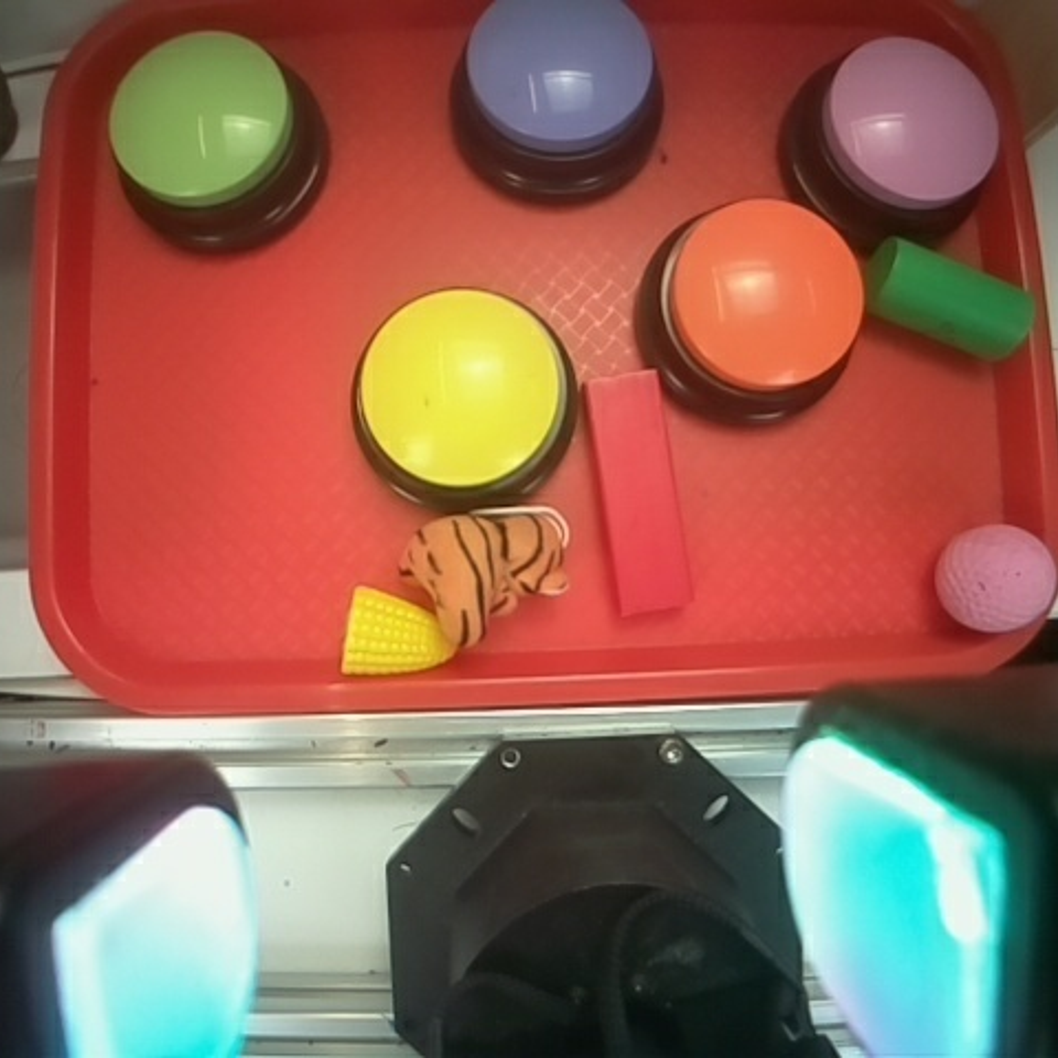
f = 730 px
Find a red block. Give the pixel, then the depth in millimeters. Don't guess: give missing if it isn't shown.
column 638, row 492, 280 millimeters
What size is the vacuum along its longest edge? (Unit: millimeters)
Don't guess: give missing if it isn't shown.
missing
Does the photo show a yellow corn toy?
Yes.
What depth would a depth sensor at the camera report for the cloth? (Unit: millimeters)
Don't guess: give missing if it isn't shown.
missing
Where in the image can you see the yellow button? Don't guess: give missing if it isn't shown.
column 461, row 393
